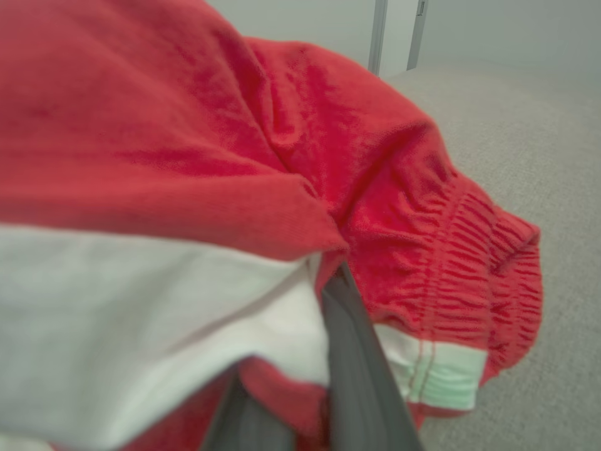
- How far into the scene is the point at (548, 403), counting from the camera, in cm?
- Close to 13.0cm.
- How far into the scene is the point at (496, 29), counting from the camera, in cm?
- Close to 73.6cm.
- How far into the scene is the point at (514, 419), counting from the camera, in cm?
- Close to 12.6cm.
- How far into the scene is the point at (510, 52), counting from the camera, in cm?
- Close to 73.5cm.
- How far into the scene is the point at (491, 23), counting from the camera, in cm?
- Close to 73.9cm.
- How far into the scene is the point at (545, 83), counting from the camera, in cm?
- Close to 46.6cm.
